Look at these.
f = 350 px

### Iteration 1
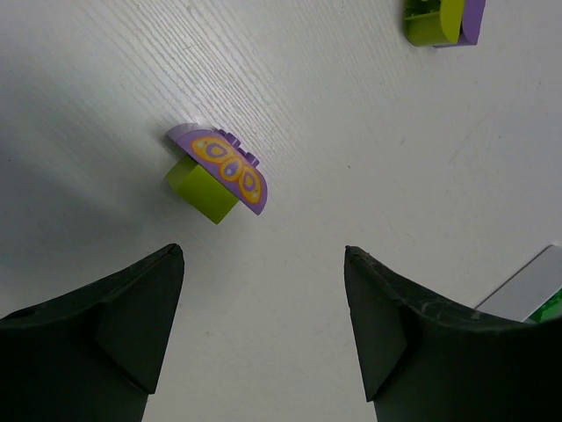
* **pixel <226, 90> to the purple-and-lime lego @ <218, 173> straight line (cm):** 5.4
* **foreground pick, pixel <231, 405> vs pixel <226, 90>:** pixel <226, 90>
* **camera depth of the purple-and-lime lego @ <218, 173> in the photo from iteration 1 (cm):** 18.3

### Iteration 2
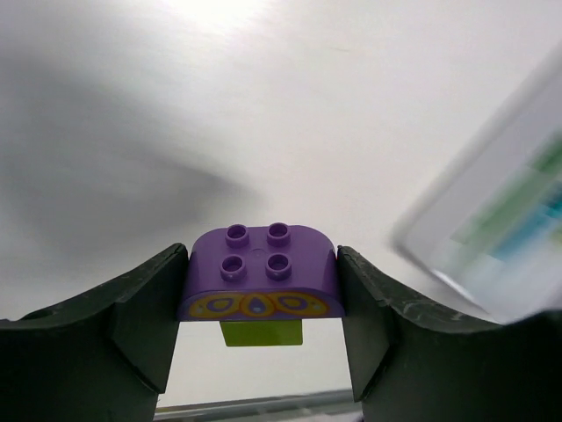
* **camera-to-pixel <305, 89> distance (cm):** 19.2
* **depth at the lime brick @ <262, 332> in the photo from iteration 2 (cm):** 13.6
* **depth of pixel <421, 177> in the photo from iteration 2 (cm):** 27.8
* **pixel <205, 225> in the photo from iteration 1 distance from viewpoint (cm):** 22.4
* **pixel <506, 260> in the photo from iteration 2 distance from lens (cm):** 39.3
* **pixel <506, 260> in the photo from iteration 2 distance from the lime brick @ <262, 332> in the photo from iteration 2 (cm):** 37.4
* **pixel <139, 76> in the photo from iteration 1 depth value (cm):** 17.9
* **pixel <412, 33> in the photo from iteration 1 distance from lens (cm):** 23.3
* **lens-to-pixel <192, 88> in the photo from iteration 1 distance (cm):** 19.2
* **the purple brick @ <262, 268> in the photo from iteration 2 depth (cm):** 12.2
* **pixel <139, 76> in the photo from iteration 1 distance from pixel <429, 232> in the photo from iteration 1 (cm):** 27.3
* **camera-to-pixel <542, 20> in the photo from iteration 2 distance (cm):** 24.0
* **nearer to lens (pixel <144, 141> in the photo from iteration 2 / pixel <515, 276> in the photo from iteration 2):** pixel <144, 141> in the photo from iteration 2
